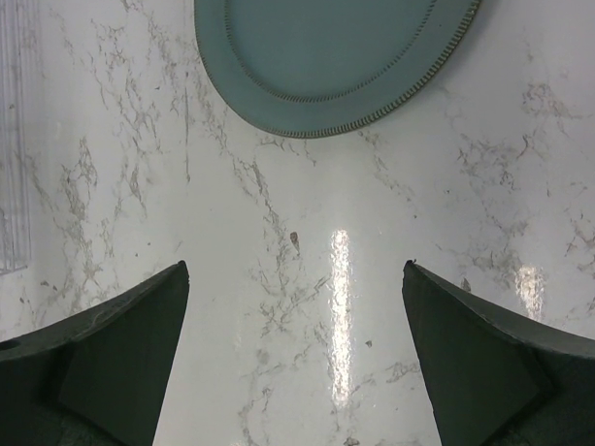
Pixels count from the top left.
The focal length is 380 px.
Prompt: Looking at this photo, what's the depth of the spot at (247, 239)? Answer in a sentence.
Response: The estimated depth of the spot at (247, 239) from the camera is 0.323 m.

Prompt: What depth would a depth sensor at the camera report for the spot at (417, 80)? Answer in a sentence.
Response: The range from the camera to the spot at (417, 80) is 0.231 m.

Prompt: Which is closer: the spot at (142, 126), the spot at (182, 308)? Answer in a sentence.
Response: When the spot at (142, 126) and the spot at (182, 308) are compared by distance to the camera, the closer is the spot at (182, 308).

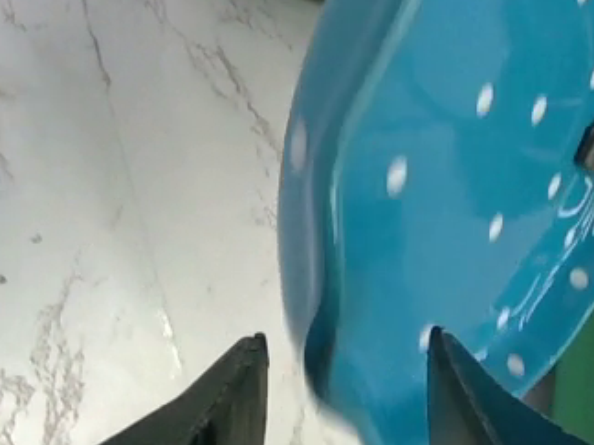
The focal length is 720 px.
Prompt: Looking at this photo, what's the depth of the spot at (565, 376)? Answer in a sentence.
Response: The estimated depth of the spot at (565, 376) from the camera is 0.562 m.

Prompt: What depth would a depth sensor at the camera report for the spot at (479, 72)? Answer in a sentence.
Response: The range from the camera to the spot at (479, 72) is 0.185 m.

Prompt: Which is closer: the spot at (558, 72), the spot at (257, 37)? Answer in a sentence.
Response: When the spot at (558, 72) and the spot at (257, 37) are compared by distance to the camera, the closer is the spot at (558, 72).

